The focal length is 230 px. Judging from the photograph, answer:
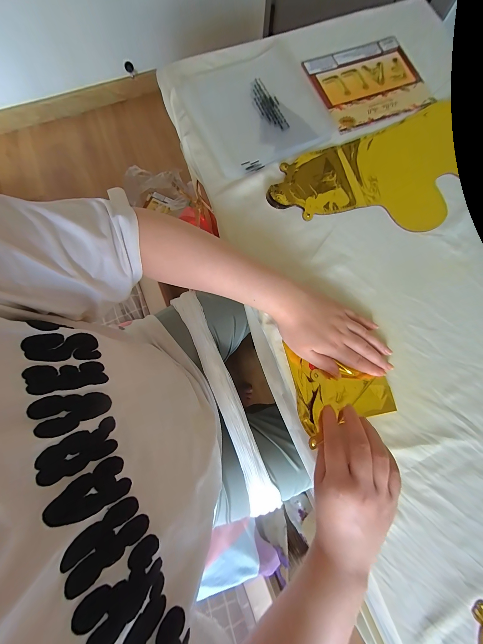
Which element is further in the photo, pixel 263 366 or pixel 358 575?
pixel 263 366

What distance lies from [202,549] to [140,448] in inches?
5.43

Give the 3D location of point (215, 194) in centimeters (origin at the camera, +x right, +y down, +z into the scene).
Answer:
(-4.1, -20.1, 36.7)

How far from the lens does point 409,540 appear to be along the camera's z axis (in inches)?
11.15

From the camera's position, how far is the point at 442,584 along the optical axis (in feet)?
0.901

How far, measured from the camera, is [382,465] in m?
0.233

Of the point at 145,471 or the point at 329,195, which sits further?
the point at 329,195

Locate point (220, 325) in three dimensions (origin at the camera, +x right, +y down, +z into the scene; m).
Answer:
(-0.048, 0.008, 0.526)

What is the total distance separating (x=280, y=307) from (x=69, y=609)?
11.35 inches

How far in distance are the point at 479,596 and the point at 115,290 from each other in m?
0.565

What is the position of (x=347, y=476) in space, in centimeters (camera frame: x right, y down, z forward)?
(10.5, 15.4, 23.3)

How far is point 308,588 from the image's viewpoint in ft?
0.818

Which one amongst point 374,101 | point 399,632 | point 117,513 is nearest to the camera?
point 117,513

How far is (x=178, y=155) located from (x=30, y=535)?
1691 millimetres

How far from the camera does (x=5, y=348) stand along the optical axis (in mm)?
179

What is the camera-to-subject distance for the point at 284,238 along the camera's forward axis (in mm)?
357

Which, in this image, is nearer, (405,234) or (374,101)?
(405,234)

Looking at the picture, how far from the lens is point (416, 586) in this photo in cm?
27.4

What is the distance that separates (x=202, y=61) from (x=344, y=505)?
0.691 metres

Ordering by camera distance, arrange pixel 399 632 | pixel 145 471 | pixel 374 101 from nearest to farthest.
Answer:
pixel 145 471 → pixel 399 632 → pixel 374 101

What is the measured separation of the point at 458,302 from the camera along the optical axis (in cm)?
33.5

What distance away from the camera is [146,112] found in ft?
3.956

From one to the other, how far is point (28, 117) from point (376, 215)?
1863mm
